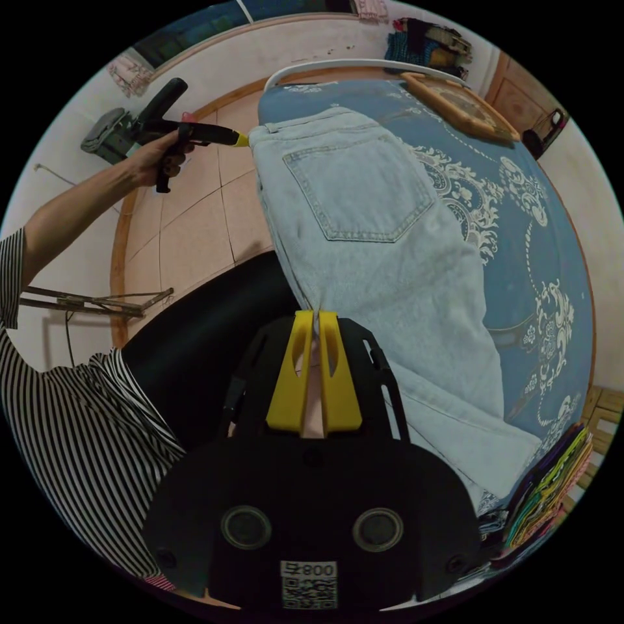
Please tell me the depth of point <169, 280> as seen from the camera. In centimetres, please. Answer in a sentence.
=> The camera sees point <169, 280> at a depth of 111.2 centimetres.
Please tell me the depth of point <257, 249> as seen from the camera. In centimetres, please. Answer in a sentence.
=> The camera sees point <257, 249> at a depth of 98.8 centimetres.
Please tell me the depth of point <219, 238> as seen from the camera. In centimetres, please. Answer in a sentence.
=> The camera sees point <219, 238> at a depth of 104.5 centimetres.
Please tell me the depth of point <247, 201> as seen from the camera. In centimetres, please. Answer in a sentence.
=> The camera sees point <247, 201> at a depth of 101.5 centimetres.
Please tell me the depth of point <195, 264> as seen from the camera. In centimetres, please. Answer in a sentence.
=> The camera sees point <195, 264> at a depth of 107.2 centimetres.
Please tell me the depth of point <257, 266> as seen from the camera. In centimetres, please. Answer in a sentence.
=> The camera sees point <257, 266> at a depth of 26.9 centimetres.
